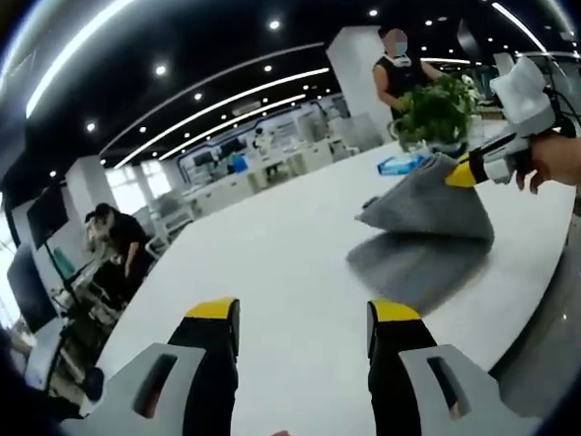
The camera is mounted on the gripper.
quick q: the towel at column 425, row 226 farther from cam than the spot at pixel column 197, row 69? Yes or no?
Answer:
No.
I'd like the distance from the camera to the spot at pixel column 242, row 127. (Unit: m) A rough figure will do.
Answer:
5.1 m.
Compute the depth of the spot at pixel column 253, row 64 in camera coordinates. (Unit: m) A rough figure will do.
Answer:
3.4 m.
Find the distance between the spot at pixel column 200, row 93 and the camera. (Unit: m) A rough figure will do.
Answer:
3.5 m.
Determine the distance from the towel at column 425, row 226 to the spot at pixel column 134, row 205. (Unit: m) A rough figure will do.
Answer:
5.5 m.
